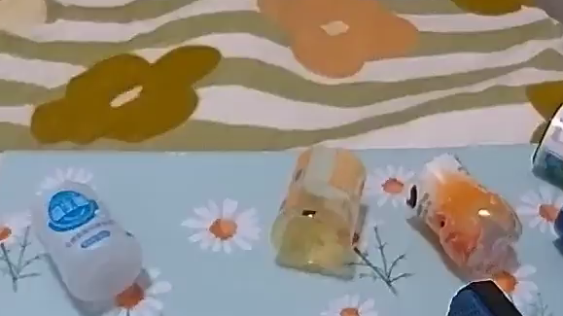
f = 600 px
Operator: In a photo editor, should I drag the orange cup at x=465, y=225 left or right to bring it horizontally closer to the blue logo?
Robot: Left.
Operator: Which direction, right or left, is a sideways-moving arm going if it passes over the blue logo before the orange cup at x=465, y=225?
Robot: Right.
